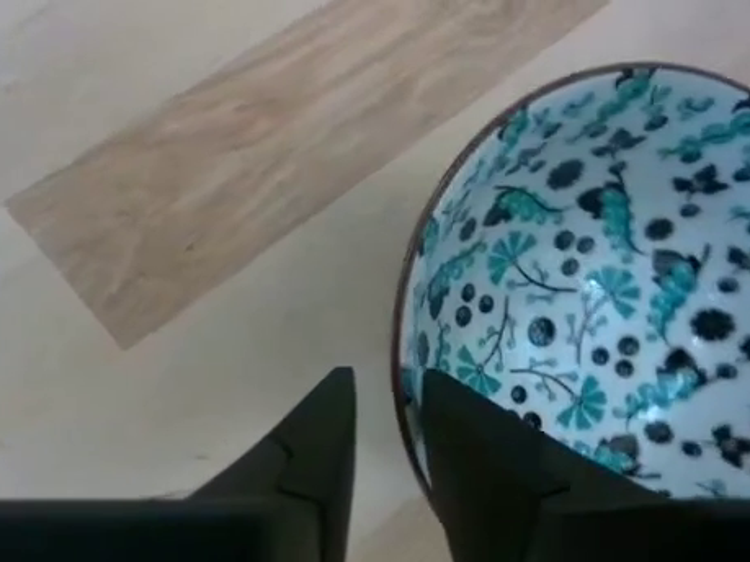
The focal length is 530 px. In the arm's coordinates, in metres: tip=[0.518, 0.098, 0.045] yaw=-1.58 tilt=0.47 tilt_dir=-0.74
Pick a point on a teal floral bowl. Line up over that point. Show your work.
Teal floral bowl: pixel (626, 296)
Where the gripper would land: (320, 361)
Offset right in the image ≈ 0.077 m
Offset up in the image ≈ 0.019 m
Image right, in the arm's axes = (cos(yaw), sin(yaw)) = (cos(-1.58), sin(-1.58)) = (-0.009, -1.000)
Image up, in the arm's axes = (-sin(yaw), cos(yaw)) = (1.000, -0.009)
Move = offset right × image right + offset up × image up = 0.077 × (-0.009, -1.000) + 0.019 × (1.000, -0.009) = (0.018, -0.077) m
Target = tip + move = (0.518, 0.098) + (0.018, -0.077) = (0.536, 0.021) m
Length of the move = √(0.018² + (-0.077)²) = 0.079 m
Already lined up (within 0.02 m)? 0.079 ≥ 0.02, so no
